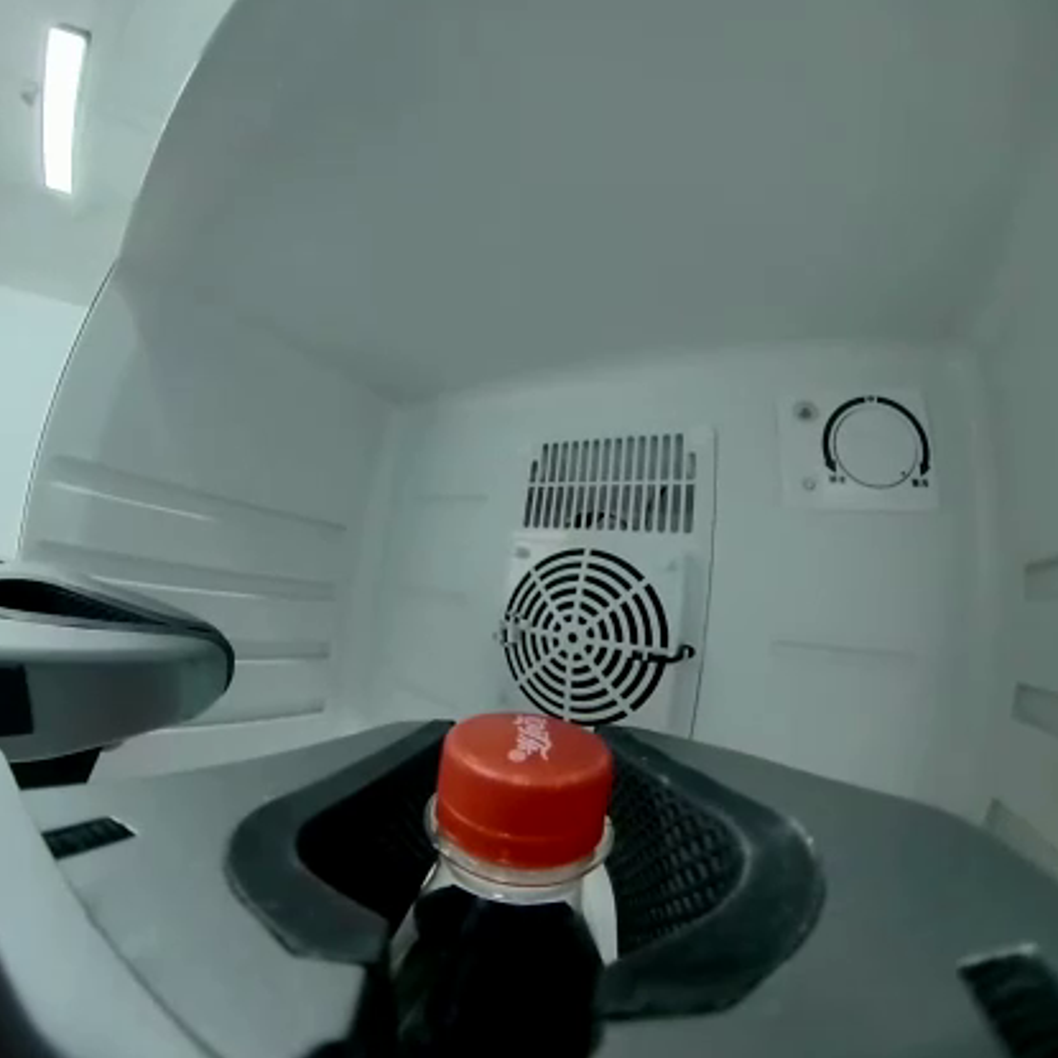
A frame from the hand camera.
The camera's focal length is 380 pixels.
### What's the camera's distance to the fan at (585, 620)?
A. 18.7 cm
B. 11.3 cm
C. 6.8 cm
A

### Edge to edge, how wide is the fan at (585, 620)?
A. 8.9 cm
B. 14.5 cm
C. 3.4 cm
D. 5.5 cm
A

